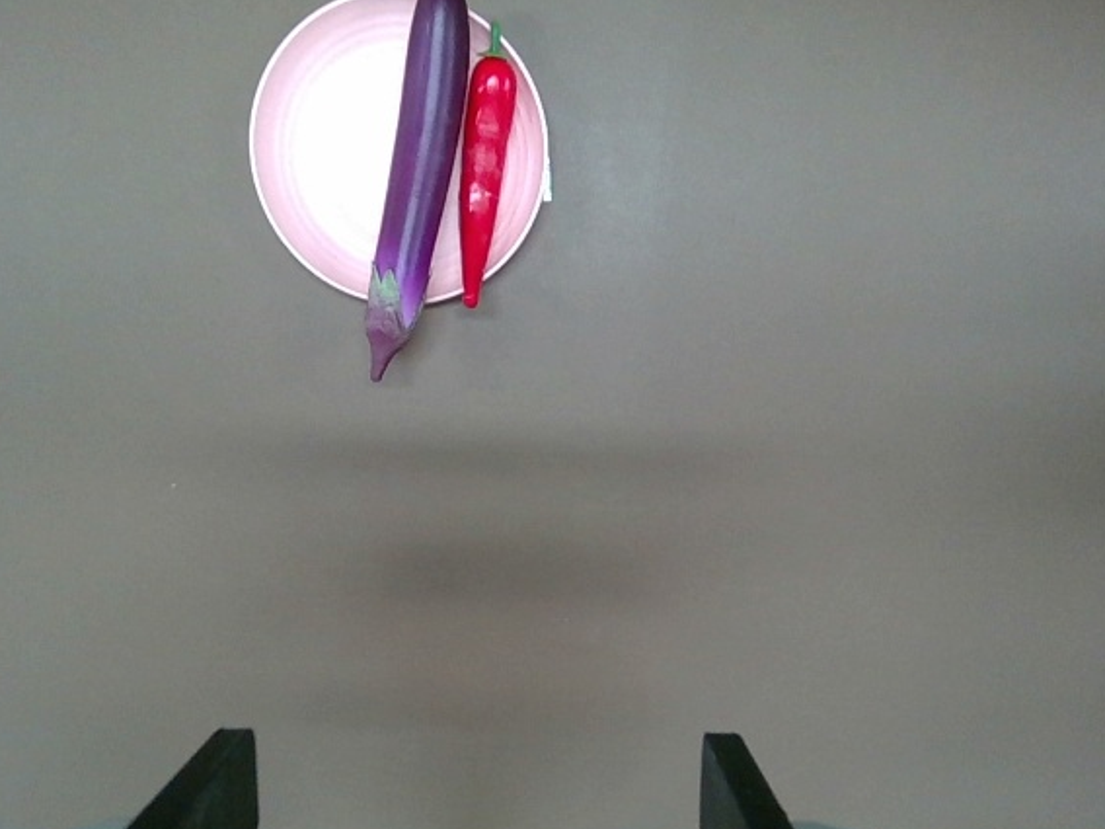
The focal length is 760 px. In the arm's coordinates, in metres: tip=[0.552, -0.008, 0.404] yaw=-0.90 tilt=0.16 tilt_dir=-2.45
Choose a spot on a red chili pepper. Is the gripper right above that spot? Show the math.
Red chili pepper: pixel (492, 92)
Spot straight below the gripper: (513, 408)
Offset right in the picture ≈ -0.007 m
Offset up in the picture ≈ 0.210 m
Picture right, in the arm's axes = (cos(yaw), sin(yaw)) = (cos(-0.90), sin(-0.90)) = (0.622, -0.783)
Picture up, in the arm's axes = (-sin(yaw), cos(yaw)) = (0.783, 0.622)
Move = offset right × picture right + offset up × picture up = -0.007 × (0.622, -0.783) + 0.210 × (0.783, 0.622) = (0.160, 0.136) m
Target = tip + move = (0.552, -0.008) + (0.160, 0.136) = (0.712, 0.128) m
Length of the move = √(0.160² + 0.136²) = 0.210 m
Lined up (within 0.02 m)? 0.210 ≥ 0.02, so no
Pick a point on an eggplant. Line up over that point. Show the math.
Eggplant: pixel (435, 77)
Spot straight below the gripper: (513, 408)
Offset right in the picture ≈ -0.040 m
Offset up in the picture ≈ 0.213 m
Picture right, in the arm's axes = (cos(yaw), sin(yaw)) = (cos(-0.90), sin(-0.90)) = (0.622, -0.783)
Picture up, in the arm's axes = (-sin(yaw), cos(yaw)) = (0.783, 0.622)
Move = offset right × picture right + offset up × picture up = -0.040 × (0.622, -0.783) + 0.213 × (0.783, 0.622) = (0.142, 0.164) m
Target = tip + move = (0.552, -0.008) + (0.142, 0.164) = (0.694, 0.156) m
Length of the move = √(0.142² + 0.164²) = 0.217 m
Lined up to begin with (within 0.02 m)? 0.217 ≥ 0.02, so no
